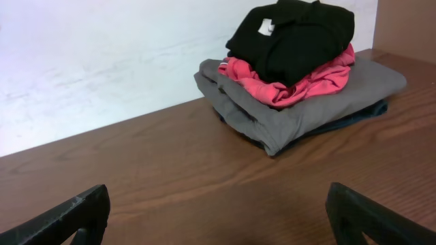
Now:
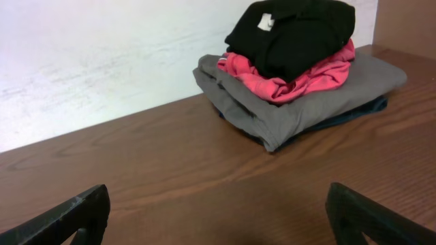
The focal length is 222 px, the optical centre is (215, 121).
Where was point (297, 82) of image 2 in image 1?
[297, 86]
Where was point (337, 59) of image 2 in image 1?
[337, 64]
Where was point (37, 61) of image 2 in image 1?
[40, 66]
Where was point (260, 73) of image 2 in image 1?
[261, 78]
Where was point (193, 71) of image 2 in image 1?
[195, 75]
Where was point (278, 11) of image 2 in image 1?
[278, 17]
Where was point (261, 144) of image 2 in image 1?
[262, 148]
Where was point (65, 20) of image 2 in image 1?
[68, 25]
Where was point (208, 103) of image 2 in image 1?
[209, 107]
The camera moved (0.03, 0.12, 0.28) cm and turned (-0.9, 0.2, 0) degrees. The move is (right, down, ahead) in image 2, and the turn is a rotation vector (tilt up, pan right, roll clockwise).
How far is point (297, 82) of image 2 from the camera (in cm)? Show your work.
Same point in image 1: (297, 86)
Lens distortion: small
Corrected for the turn = (297, 86) rotated by (0.9, -0.2, 0) degrees = (296, 82)
Parallax in x = 296 - 297 = -1 px, too small to triangulate
Estimated depth ~ 32.8 cm
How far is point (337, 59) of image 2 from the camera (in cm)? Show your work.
Same point in image 1: (337, 64)
Lens distortion: small
Corrected for the turn = (337, 64) rotated by (0.9, -0.2, 0) degrees = (336, 60)
Parallax in x = 336 - 337 = -1 px, too small to triangulate
Estimated depth ~ 36.0 cm
